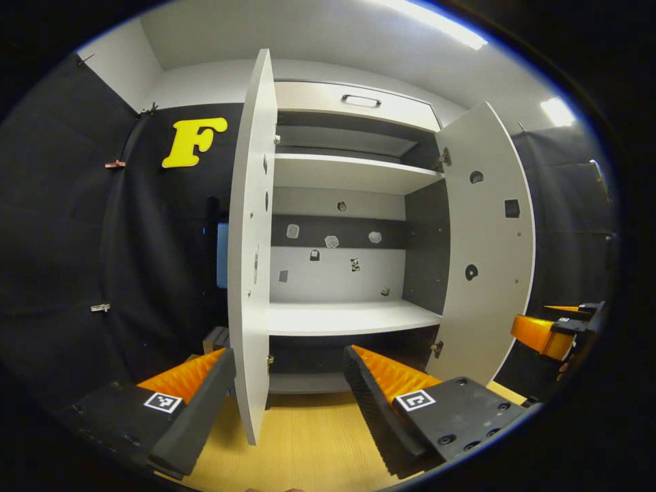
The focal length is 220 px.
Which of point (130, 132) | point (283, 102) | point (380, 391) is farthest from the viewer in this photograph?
point (130, 132)

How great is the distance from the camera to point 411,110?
0.455 m

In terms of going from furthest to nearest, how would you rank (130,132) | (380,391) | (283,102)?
(130,132) > (283,102) > (380,391)

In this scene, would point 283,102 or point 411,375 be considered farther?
point 283,102

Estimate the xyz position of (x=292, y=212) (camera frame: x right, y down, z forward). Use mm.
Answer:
(-107, -117, 649)

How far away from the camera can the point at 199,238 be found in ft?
2.296

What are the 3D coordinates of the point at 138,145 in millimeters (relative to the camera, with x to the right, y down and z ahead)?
(-800, -523, 589)

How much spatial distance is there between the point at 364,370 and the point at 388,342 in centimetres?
68.2

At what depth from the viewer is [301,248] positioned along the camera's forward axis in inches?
25.66

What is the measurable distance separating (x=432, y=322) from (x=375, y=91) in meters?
0.678

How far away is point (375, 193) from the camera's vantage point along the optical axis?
2.283 ft

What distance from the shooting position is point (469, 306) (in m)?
0.400

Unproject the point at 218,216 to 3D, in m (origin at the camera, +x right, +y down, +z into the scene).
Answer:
(-0.396, -0.124, 0.718)

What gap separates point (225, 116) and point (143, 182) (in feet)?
1.608

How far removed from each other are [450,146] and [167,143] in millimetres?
1039

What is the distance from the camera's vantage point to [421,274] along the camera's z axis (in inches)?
24.69

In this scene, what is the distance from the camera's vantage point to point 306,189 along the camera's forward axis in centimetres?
65.7

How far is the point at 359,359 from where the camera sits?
122mm

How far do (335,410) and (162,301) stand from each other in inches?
29.39

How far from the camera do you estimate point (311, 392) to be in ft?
1.320

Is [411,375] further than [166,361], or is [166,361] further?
[166,361]

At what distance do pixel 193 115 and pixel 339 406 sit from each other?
1.355m
